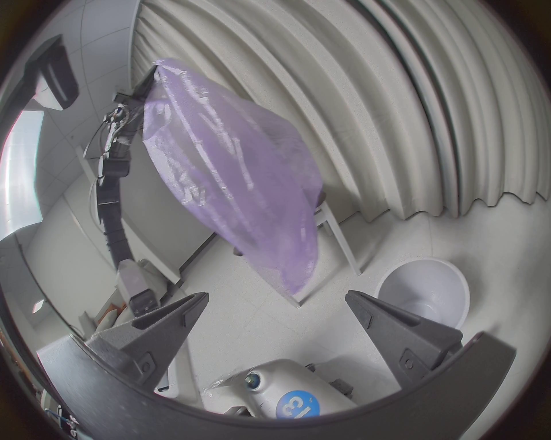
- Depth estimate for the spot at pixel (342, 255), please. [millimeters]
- It's 757 mm away.
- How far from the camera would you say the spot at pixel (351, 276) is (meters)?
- 0.625 m from the camera.
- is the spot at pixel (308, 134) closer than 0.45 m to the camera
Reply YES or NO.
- NO
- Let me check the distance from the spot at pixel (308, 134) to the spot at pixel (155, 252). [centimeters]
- About 275.7 cm.
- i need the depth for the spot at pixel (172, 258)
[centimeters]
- The camera is 247.2 cm from the spot at pixel (172, 258).
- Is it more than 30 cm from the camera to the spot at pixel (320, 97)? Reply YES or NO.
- YES
